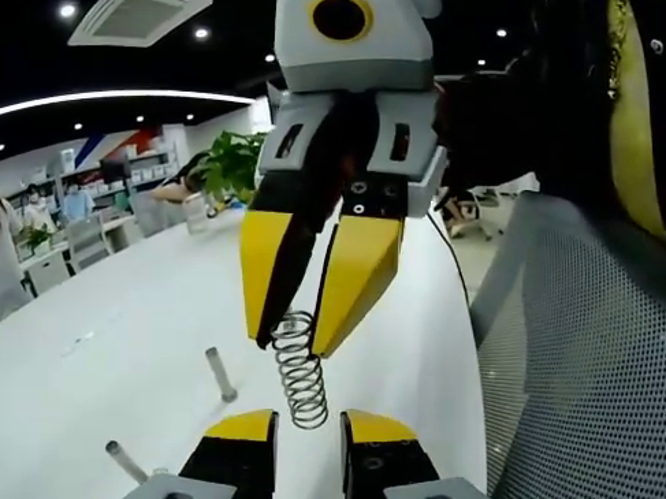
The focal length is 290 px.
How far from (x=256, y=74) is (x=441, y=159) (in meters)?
6.00

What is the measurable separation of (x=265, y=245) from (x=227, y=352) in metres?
0.26

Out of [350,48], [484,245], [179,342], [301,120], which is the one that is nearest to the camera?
[350,48]

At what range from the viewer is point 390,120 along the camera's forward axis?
122 mm

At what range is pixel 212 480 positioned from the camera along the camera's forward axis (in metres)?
0.05

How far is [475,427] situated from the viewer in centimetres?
17.6

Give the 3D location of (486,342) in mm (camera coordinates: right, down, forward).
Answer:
(180, 103, 290)

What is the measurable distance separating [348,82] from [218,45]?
4.66m

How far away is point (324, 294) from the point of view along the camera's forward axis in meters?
0.09

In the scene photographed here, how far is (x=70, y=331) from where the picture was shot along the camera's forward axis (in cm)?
37.2

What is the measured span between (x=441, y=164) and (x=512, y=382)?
0.22 meters

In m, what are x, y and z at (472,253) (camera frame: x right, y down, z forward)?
(1.365, 0.014, 2.602)

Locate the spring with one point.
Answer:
(301, 379)

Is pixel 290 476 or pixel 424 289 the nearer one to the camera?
pixel 290 476

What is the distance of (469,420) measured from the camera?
0.18 metres

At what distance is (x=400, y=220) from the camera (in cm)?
9.5

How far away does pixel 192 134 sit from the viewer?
6.01 meters

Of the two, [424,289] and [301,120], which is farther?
[424,289]
